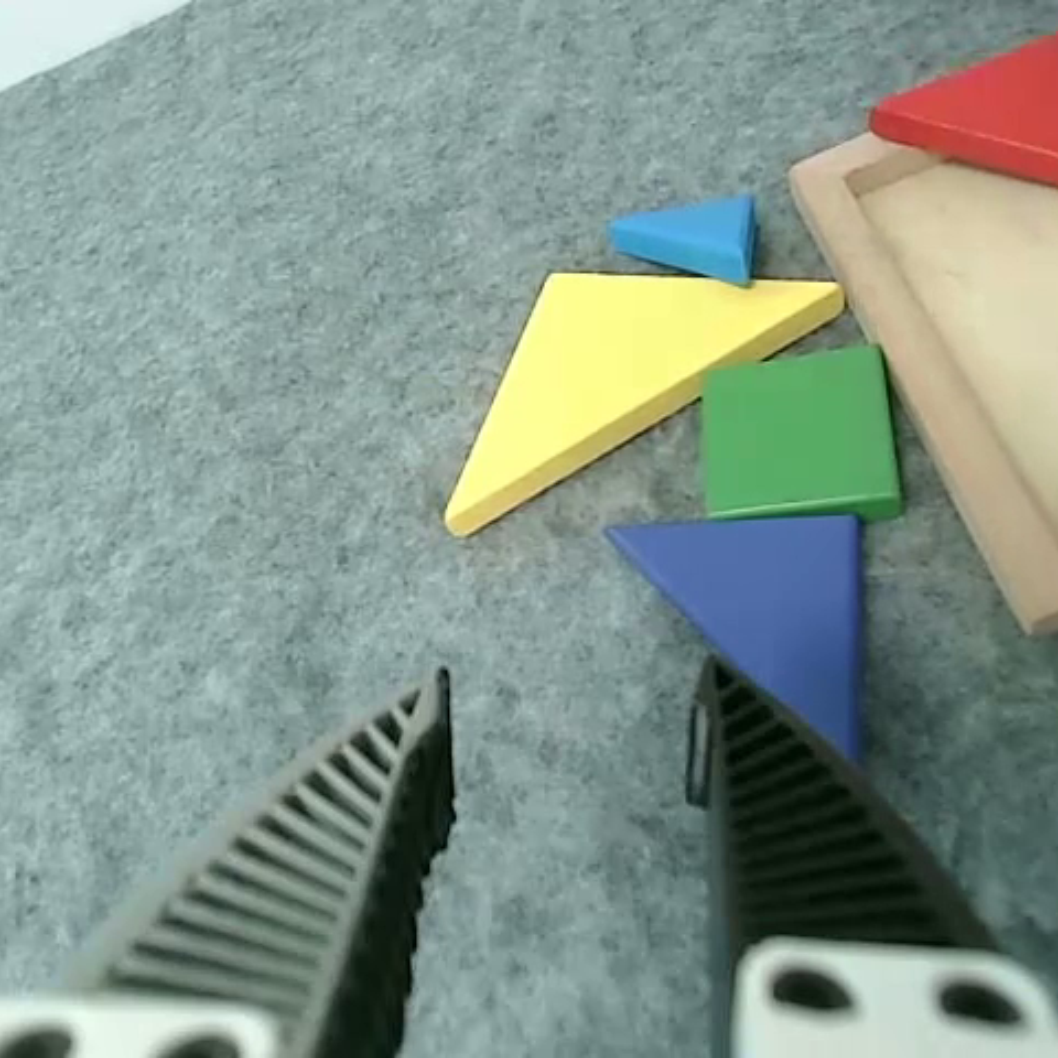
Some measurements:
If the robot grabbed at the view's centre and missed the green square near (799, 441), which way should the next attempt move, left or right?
right
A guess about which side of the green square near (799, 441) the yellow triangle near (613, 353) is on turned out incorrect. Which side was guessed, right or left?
right
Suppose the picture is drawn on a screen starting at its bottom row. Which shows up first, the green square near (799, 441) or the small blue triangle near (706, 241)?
the green square
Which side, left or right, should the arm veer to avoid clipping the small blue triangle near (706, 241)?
left
